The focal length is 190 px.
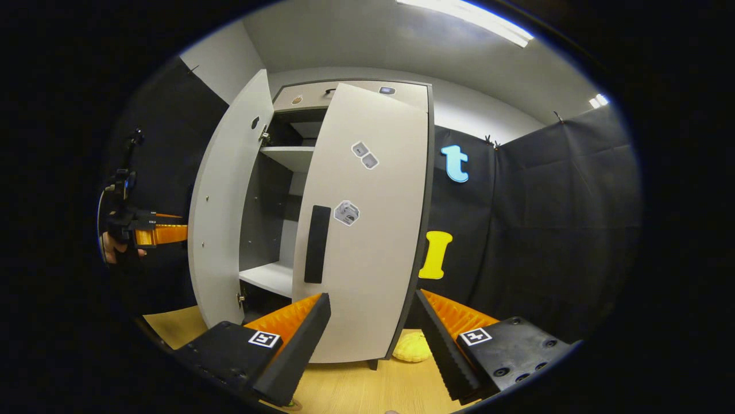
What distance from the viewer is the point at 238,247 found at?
438 mm

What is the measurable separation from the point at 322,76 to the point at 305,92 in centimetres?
150.3

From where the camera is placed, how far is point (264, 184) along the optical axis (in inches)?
21.84

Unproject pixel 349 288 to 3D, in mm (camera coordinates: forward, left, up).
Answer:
(359, 40, -186)

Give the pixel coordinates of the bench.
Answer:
(356, 385)

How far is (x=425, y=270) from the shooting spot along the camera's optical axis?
3.168ft

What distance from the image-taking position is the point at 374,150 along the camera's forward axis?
377 mm

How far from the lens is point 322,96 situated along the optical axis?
0.46 metres

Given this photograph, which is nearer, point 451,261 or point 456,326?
point 456,326

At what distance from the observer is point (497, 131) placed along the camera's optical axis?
4.229ft

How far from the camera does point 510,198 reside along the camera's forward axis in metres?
0.85

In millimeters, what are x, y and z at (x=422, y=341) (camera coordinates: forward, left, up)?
(530, -216, -585)

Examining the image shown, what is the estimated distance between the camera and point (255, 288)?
519 millimetres

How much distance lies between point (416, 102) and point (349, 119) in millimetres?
233

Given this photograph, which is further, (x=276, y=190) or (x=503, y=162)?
(x=503, y=162)

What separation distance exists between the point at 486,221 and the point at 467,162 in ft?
1.44

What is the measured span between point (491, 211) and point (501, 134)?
3.395ft

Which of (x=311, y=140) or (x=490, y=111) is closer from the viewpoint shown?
(x=311, y=140)

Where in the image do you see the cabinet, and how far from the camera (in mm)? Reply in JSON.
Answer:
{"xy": [349, 95], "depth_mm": 370}
